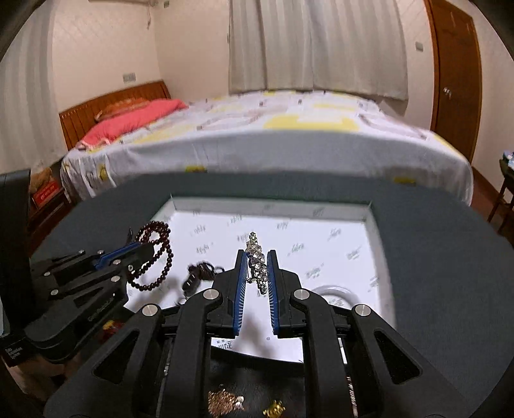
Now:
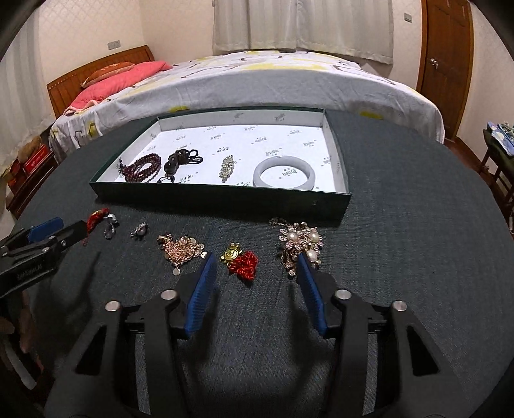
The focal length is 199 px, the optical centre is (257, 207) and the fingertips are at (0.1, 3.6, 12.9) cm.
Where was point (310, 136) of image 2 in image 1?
[354, 240]
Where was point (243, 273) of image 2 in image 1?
out of view
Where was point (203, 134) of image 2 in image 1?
[227, 230]
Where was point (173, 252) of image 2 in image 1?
[211, 405]
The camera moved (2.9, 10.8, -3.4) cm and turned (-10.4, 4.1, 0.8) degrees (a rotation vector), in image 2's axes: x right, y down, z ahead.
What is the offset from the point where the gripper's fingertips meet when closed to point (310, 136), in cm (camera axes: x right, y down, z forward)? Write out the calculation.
Same point in image 1: (354, 240)
Lens distortion: too large to triangulate
Depth by eye: about 28.7 cm
Right of the camera: about 8.4 cm
Down from the camera: about -11.0 cm
From the fingertips = (right, down, depth) - fingertips = (8.4, -11.0, 28.7) - (0.1, 3.6, 12.9) = (8.3, -14.6, 15.8) cm
Between the fingers? no
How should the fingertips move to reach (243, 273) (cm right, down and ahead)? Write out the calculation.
Same point in image 1: out of view, so can't triangulate
Depth by eye: about 14.1 cm
Right of the camera: about -1.0 cm
Down from the camera: about 4.9 cm
From the fingertips = (right, down, depth) - fingertips = (-1.0, 4.9, 14.1) - (0.1, 3.6, 12.9) = (-1.1, 1.3, 1.2) cm
Between the fingers? maybe
